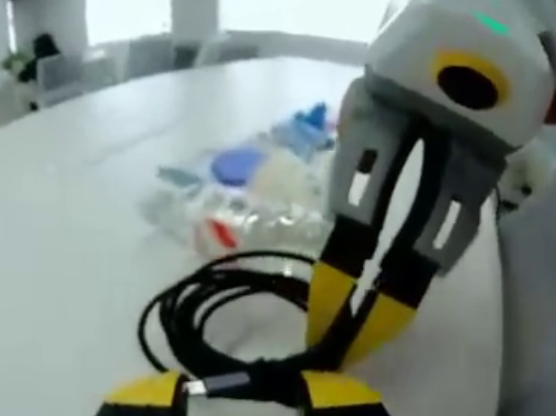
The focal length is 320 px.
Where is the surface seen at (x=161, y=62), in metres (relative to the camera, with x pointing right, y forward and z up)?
(-0.965, 2.457, 1.295)

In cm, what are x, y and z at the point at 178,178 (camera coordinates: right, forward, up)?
(-10.8, 33.8, 3.4)

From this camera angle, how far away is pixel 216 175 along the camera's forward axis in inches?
14.97

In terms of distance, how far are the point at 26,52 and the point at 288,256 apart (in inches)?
138.00

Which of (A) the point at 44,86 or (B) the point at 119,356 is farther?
(A) the point at 44,86

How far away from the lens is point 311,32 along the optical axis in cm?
241.6

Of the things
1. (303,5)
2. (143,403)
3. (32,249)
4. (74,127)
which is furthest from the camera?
(303,5)

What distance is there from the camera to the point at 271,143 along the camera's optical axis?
0.48 meters

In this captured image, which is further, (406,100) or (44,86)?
(44,86)

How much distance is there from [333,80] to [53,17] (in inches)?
208.73

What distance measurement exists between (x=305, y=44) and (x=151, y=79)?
176.1 cm

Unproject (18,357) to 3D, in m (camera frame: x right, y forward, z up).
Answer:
(-0.186, 0.155, -0.106)

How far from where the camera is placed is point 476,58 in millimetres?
82

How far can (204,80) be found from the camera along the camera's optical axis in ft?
3.51

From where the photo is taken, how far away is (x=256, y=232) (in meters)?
0.24

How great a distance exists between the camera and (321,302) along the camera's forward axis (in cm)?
14.1

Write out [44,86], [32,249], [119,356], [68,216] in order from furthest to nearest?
[44,86]
[68,216]
[32,249]
[119,356]

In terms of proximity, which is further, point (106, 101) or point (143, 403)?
point (106, 101)

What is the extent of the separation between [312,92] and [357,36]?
175.9 cm

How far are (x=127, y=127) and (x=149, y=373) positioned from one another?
0.54 meters

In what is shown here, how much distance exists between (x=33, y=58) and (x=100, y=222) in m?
2.92

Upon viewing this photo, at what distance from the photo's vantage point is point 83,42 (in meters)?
3.60

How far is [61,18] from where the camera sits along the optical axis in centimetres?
357.5
